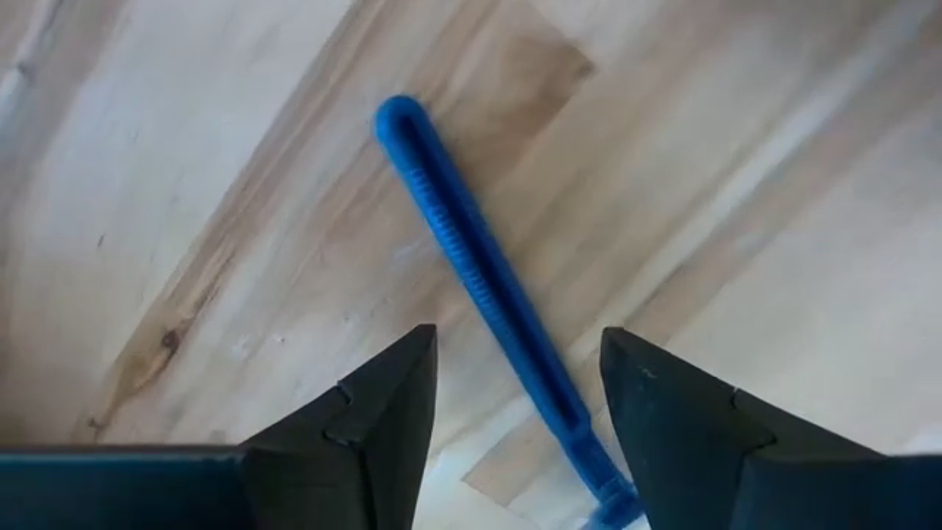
Q: what's the in-plane offset to the slim blue toothbrush-like stick at [479, 295] from the tool tip's line
A: Slide 0.9 cm left and 1.0 cm up.
Q: How far ahead of the fingertips, along the approach axis, is the slim blue toothbrush-like stick at [479, 295]?
A: About 0.9 cm, forward only.
